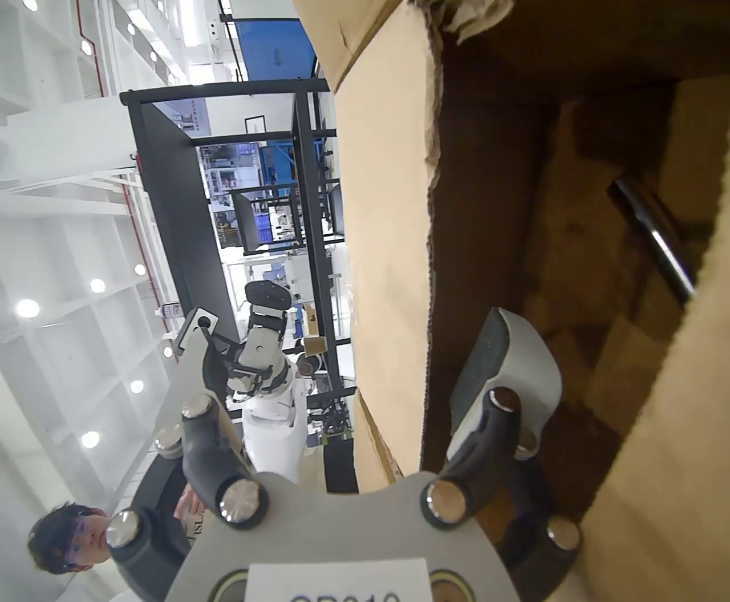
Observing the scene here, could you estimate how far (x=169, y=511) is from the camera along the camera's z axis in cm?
6.3

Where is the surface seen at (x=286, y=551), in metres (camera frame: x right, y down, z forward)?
(-0.014, 0.051, 0.052)

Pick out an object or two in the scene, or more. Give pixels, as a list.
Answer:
- slim dark rod (653, 242)

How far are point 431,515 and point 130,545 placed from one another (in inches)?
2.51

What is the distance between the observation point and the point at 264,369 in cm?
36.7

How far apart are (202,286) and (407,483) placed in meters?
0.77

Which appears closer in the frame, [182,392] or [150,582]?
[150,582]

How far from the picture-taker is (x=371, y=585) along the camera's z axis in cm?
4.9

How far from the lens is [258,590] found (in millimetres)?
49

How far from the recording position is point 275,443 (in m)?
0.46

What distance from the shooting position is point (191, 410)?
70 mm

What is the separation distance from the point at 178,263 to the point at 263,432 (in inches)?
16.20

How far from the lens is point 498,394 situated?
2.65 inches

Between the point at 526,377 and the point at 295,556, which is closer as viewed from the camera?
the point at 295,556

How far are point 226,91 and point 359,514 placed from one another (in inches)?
27.01

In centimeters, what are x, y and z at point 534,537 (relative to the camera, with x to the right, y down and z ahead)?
(4.2, 5.8, 6.1)

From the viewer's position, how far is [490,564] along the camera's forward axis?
5.1 cm
